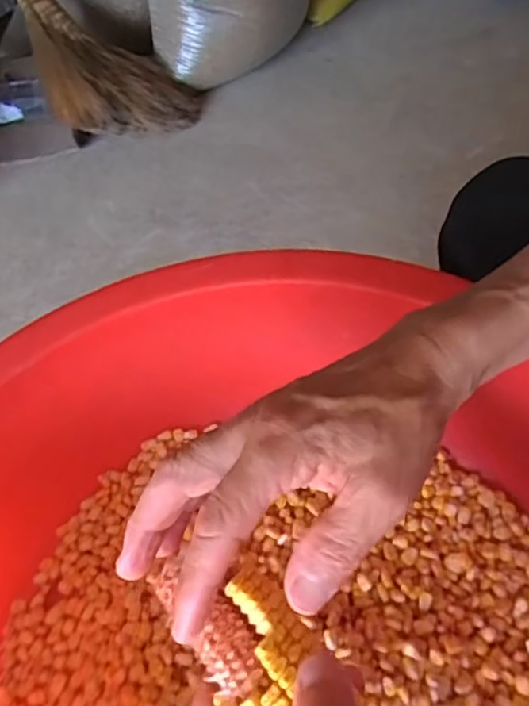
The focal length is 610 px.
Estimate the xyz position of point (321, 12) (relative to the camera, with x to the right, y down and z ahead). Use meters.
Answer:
(0.170, -1.013, 1.695)

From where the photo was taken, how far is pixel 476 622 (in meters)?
0.410

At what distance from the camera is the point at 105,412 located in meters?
0.463

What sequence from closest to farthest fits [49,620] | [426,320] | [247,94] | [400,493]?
[400,493]
[426,320]
[49,620]
[247,94]

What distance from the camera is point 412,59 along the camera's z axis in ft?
4.364

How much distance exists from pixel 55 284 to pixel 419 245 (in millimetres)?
634

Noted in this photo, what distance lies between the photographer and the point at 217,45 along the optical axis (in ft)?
4.054

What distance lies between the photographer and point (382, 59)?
4.449 feet

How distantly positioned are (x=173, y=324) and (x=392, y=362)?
201 millimetres

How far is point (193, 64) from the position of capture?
126.8 centimetres

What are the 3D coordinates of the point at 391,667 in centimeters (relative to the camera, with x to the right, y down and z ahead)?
(7.5, 18.4, 38.6)

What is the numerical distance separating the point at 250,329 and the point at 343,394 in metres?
0.190

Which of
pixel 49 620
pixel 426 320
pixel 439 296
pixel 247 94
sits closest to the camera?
pixel 426 320

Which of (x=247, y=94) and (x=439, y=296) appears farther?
(x=247, y=94)

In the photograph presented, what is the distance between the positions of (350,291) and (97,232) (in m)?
0.843

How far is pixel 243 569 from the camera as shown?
0.944 feet

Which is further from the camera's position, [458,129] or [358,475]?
[458,129]

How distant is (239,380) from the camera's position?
477mm

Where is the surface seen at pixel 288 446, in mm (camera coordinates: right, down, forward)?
(10, 37, 253)

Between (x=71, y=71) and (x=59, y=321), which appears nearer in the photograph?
(x=59, y=321)

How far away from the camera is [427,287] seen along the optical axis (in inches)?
15.79

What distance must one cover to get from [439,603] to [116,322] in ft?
0.924

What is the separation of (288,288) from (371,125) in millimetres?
970
